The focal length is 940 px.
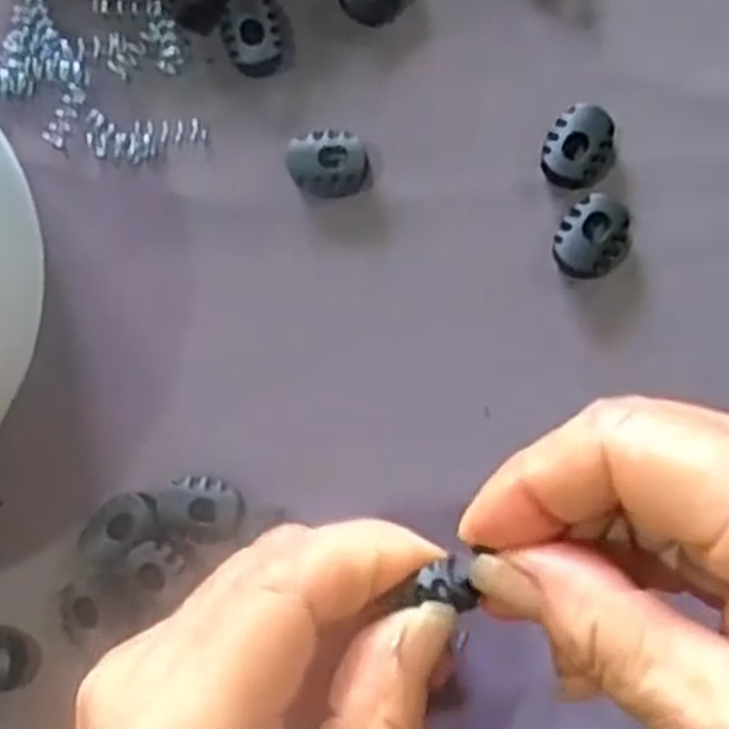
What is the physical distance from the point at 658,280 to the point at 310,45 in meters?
0.119

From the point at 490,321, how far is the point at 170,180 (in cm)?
9.9

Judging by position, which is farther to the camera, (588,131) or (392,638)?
(588,131)

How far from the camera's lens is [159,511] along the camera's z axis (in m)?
0.253

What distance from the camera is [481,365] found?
0.258 meters

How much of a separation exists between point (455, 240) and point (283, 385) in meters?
0.063

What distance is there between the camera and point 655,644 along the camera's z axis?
170 mm

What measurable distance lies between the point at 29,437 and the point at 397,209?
0.396ft

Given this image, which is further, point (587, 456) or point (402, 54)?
point (402, 54)

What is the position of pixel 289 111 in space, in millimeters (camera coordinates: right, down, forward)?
(-21, -72, 268)

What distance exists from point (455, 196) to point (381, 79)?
1.58 inches

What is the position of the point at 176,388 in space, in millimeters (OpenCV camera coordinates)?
(-52, 7, 264)

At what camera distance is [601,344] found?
0.253 meters

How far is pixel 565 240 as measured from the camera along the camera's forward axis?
0.248 m

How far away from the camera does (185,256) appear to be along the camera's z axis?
26.4cm

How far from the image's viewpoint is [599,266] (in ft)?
0.817

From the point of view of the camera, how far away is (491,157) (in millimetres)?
257

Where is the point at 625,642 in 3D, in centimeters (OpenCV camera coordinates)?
(4.8, 5.1, 17.2)

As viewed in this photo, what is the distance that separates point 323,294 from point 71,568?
0.329 feet

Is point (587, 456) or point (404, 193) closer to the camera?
point (587, 456)

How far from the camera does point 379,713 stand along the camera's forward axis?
0.608ft
